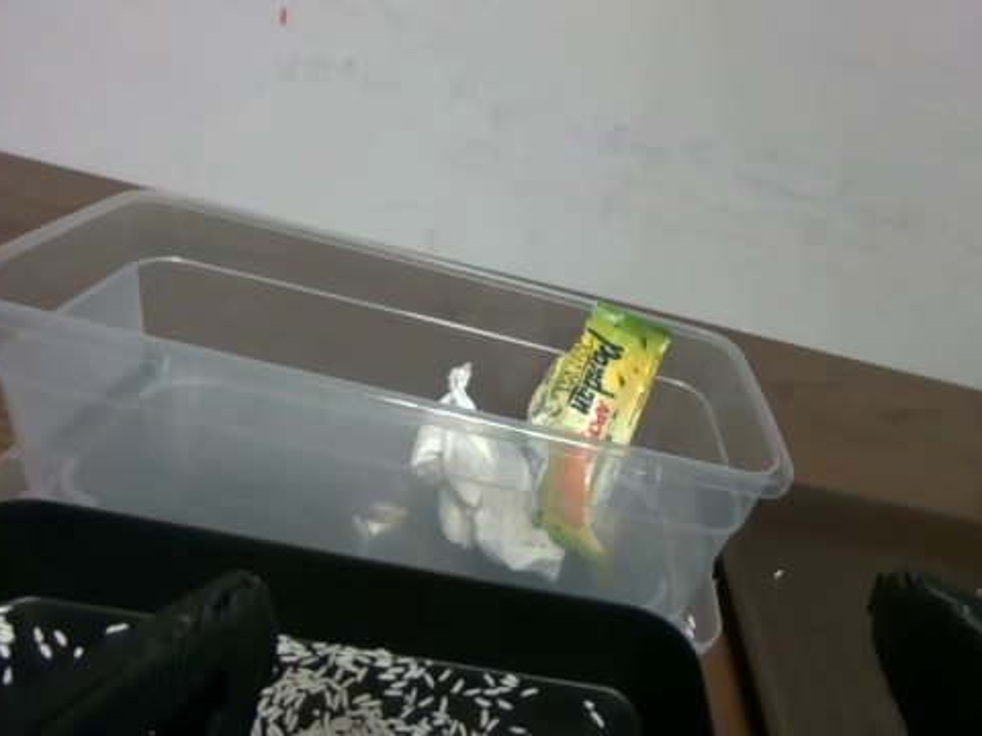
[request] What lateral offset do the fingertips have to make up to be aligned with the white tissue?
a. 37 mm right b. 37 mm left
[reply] b.
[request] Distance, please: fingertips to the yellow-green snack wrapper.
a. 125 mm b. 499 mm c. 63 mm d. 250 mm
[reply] d.
